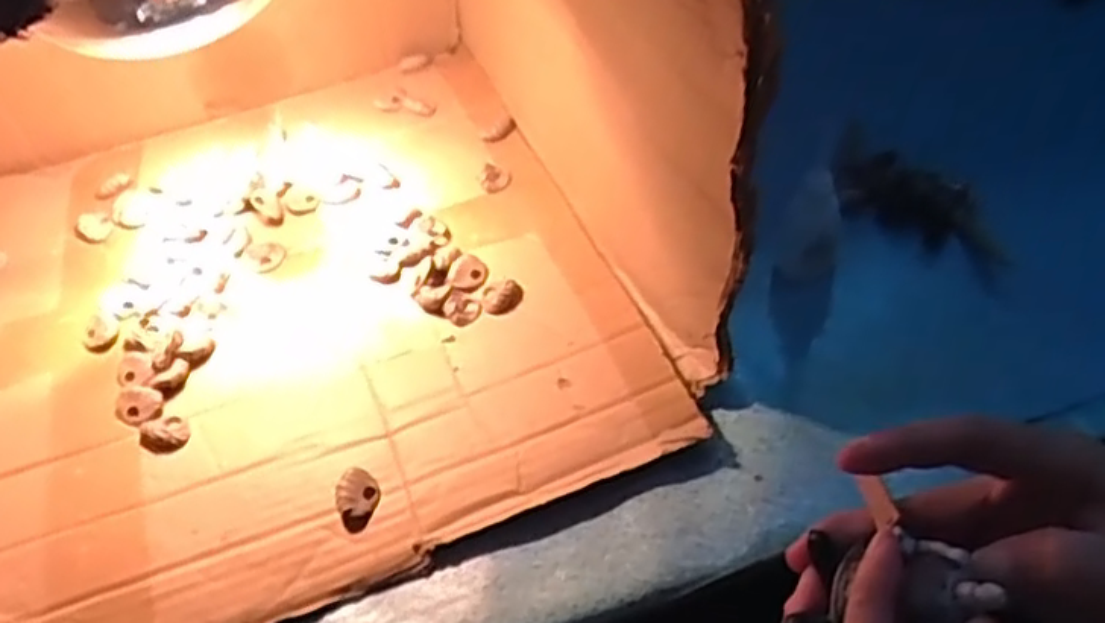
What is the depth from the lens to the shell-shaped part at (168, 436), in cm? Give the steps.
Edge pixels: (139, 434), (191, 434)
Actual span across the view ≈ 2.5 cm
Span in the image = 191 - 139 = 52 px
Focal length ≈ 920 px
Distance from the camera = focal length · actual span / span in the image = 920 · 2.5 / 52 = 44.2 cm
